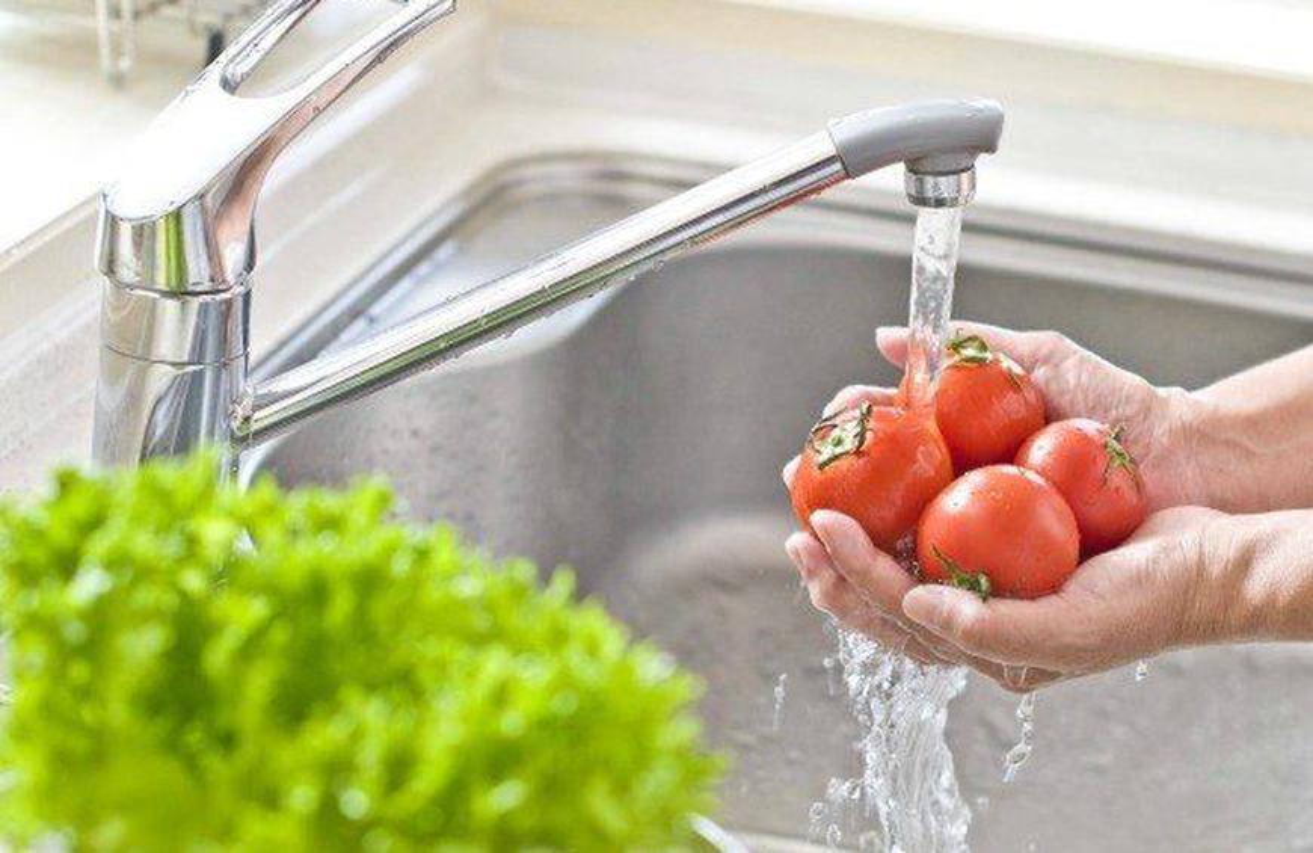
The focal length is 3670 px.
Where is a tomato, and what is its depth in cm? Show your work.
Pixel: (999, 535)
Edges: (916, 530), (1079, 539)
Apparent size = sqrt((1079 - 916)**2 + (539 - 530)**2) = 163 px
True size ~ 5.3 cm
Distance = focal length * true size / apparent size = 3670 * 5.3 / 163 = 119.3 cm
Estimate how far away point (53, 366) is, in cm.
127.2
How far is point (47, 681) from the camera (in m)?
0.797
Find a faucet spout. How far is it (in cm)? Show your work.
Pixel: (640, 251)
Edges: (242, 414), (996, 106)
Apparent size = sqrt((996 - 242)**2 + (414 - 106)**2) = 814 px
True size ~ 24.3 cm
Distance = focal length * true size / apparent size = 3670 * 24.3 / 814 = 109.6 cm
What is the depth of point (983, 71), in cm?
158.1
